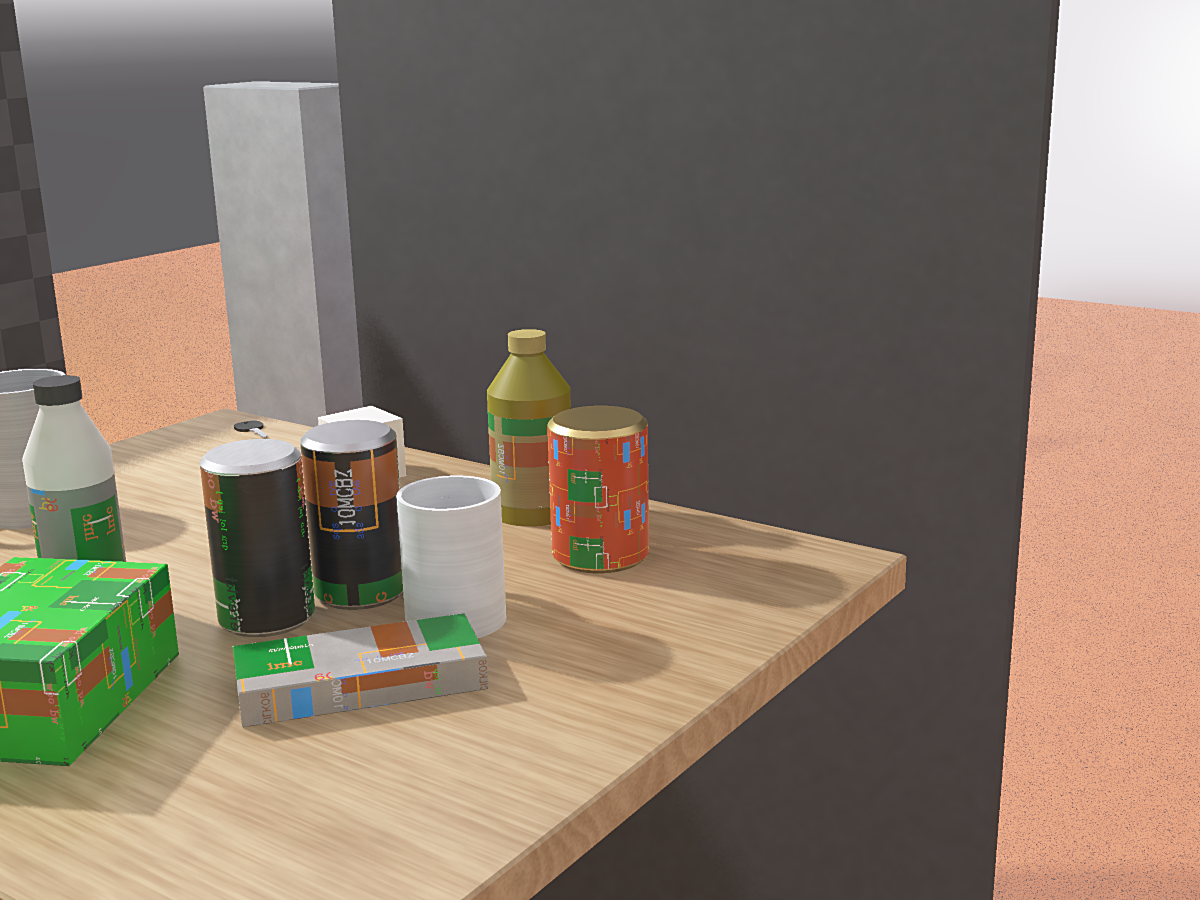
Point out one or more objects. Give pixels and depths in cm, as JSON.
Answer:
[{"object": "bottle", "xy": [524, 427], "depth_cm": 111.7}]

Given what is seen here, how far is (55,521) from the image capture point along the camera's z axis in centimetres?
95.1

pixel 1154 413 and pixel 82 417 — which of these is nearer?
pixel 82 417

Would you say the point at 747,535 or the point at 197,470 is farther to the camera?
the point at 197,470

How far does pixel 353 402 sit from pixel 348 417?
6.774 ft

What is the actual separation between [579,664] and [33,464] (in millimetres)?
387

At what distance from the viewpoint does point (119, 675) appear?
2.799ft

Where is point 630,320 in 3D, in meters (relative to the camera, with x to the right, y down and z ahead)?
(0.031, -0.130, 1.422)

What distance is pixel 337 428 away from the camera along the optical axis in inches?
39.11

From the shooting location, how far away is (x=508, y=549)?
1.097 metres

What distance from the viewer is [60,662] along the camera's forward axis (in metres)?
0.786

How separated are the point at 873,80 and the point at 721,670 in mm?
573

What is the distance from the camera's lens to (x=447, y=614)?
36.89 inches

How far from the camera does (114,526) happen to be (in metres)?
0.976

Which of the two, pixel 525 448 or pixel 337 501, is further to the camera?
pixel 525 448

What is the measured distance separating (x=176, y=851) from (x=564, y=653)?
11.39 inches

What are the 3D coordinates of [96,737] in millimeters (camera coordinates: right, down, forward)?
(-294, 168, 828)

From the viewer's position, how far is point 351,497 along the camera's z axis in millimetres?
966
